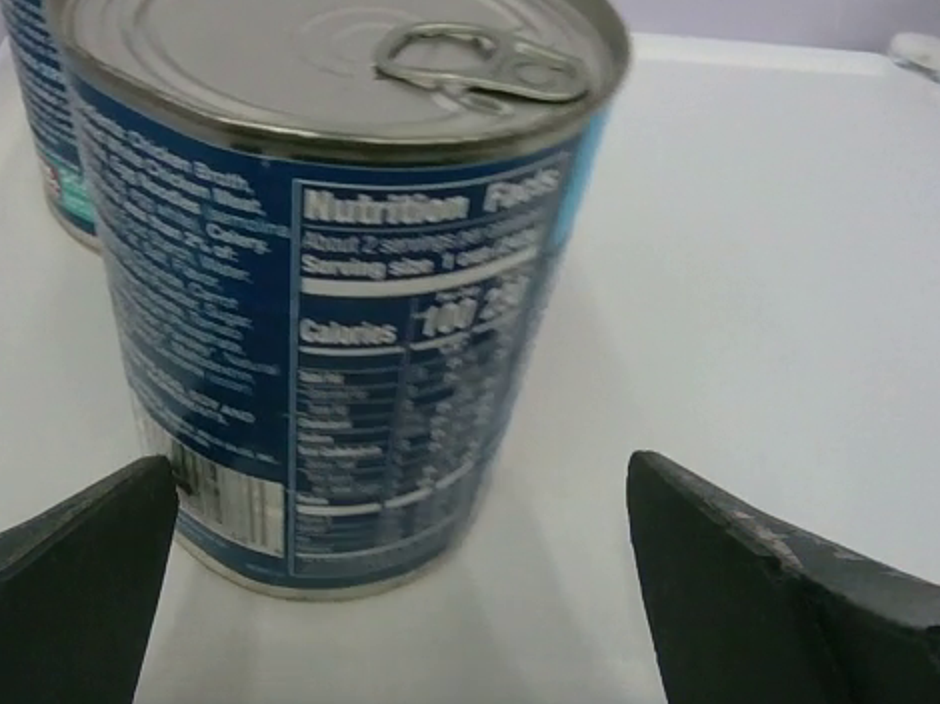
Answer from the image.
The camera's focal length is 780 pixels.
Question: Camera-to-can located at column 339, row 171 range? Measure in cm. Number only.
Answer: 9.2

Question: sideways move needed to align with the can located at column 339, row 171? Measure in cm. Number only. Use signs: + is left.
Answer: +0.6

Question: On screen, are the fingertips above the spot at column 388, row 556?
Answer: yes

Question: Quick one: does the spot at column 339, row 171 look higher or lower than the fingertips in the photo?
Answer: higher

